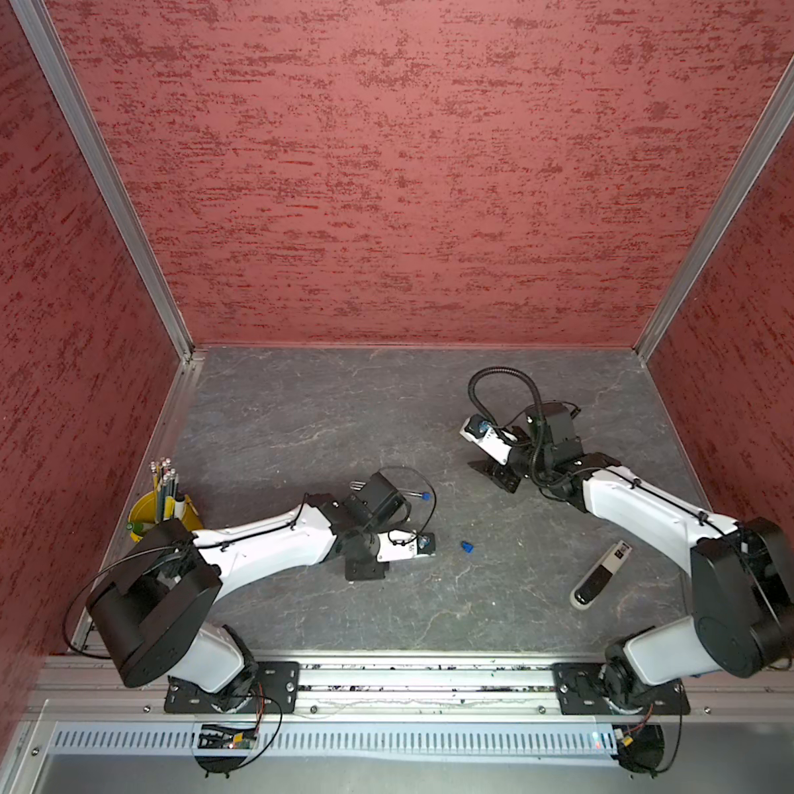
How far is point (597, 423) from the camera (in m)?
1.10
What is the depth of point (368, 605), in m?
0.84
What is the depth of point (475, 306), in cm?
115.4
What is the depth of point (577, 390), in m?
1.16
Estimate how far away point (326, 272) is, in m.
1.07
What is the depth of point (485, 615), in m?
0.83
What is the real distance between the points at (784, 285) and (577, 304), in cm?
40.4
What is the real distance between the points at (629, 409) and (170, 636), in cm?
102.4
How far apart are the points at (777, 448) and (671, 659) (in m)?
0.49
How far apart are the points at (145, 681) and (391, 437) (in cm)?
67.4
